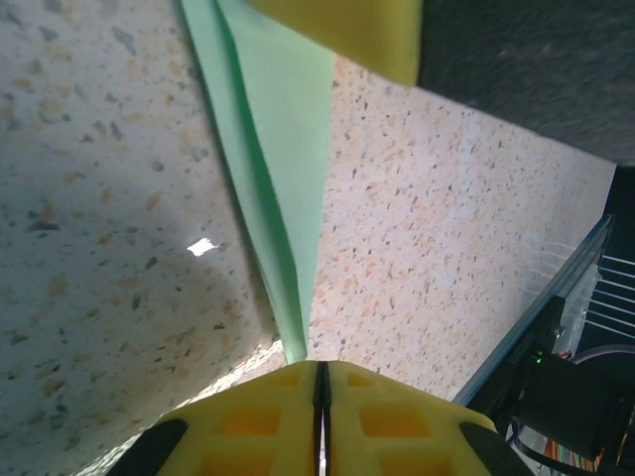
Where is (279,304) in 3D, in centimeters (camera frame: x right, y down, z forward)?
(-1.0, 1.8, 10.2)

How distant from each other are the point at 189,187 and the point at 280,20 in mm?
35

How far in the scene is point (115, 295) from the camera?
0.073 metres

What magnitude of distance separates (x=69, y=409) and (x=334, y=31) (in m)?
0.081

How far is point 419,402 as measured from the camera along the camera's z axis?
68 mm

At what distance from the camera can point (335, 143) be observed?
0.340 feet

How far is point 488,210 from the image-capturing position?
7.68 inches

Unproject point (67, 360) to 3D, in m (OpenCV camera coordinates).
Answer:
(-0.045, 0.022, 0.070)

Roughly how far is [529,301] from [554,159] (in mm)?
122

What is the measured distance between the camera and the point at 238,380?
4.01 inches

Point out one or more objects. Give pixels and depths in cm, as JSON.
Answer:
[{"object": "metal rail", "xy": [549, 297], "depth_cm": 36.3}, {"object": "paper", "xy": [283, 149], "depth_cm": 9.0}, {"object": "table", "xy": [118, 198], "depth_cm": 6.8}]

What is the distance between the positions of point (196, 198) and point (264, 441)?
4.7 centimetres

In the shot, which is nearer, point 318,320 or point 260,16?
point 260,16

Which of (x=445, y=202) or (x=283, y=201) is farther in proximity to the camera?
(x=445, y=202)

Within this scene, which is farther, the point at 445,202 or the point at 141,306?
the point at 445,202

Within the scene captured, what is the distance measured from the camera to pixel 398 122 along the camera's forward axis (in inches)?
4.75

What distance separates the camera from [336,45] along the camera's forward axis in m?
0.054

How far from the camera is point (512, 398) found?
29.8 cm
